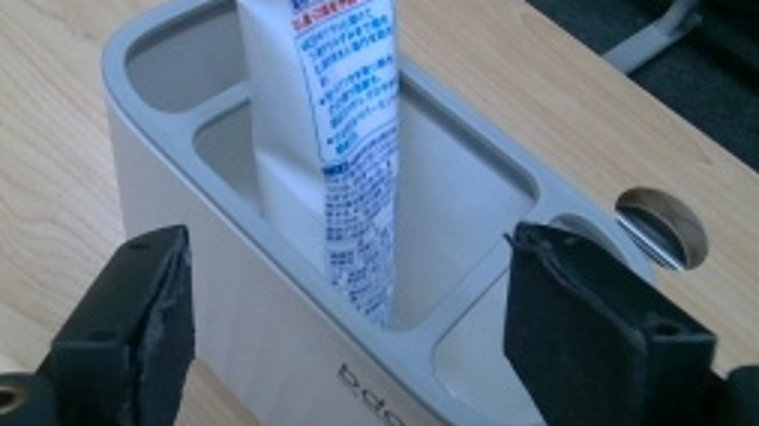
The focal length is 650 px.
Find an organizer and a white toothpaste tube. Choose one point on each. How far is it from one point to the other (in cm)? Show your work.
Organizer: pixel (394, 406), depth: about 14.6 cm
White toothpaste tube: pixel (316, 1), depth: about 16.2 cm
Gap across the image: about 9.8 cm
Depth gap = 16.2 - 14.6 = 1.6 cm
Straight-line distance = sqrt(gap across the image^2 + depth gap^2) = sqrt(9.8^2 + 1.6^2) = 9.9 cm
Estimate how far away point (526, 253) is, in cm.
9.4
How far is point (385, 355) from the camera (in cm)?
14.0
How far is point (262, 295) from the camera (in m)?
0.164
